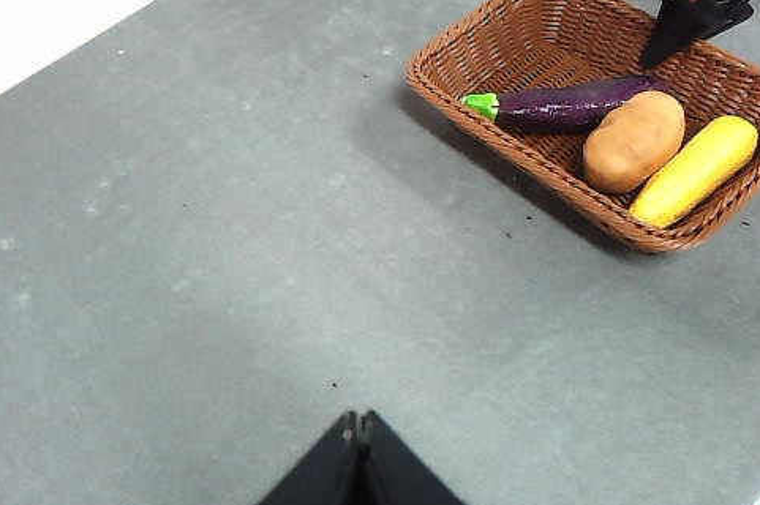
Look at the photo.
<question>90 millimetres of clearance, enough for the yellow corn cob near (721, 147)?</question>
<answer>yes</answer>
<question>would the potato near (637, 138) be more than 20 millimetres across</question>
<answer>yes</answer>
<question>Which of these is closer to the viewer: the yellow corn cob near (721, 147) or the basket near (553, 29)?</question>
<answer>the yellow corn cob</answer>
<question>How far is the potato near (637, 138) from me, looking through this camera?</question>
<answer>546 millimetres</answer>
